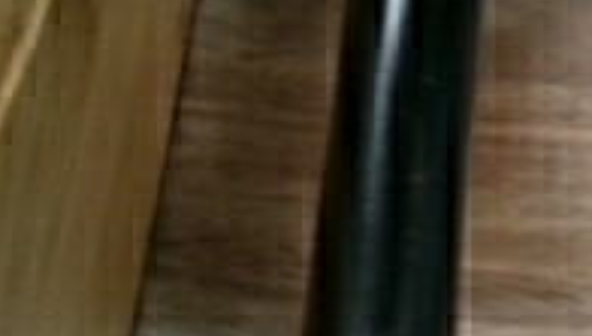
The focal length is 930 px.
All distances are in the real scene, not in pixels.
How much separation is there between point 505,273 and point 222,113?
7.1 centimetres

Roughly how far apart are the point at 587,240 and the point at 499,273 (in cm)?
2.0

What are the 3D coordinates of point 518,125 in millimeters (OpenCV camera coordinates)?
(49, -9, 201)

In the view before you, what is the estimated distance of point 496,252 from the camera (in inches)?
7.64

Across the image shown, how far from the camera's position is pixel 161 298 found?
195 mm

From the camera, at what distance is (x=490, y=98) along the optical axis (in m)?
0.204

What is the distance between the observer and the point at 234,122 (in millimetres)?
206

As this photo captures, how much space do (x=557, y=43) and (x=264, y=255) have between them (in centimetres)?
8.1

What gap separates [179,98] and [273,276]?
0.147 feet

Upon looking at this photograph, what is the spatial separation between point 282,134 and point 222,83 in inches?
0.71

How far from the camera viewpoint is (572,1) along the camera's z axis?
8.21 inches

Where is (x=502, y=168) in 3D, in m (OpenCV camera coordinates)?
(0.045, 0.000, 0.199)

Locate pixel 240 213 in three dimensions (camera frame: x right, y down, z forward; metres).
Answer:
(-0.012, 0.010, 0.200)

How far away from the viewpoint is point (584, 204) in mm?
196

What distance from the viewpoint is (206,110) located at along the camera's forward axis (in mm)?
207

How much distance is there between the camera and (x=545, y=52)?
0.674 feet

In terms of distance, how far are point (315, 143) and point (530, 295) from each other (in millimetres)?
56

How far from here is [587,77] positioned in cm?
20.3
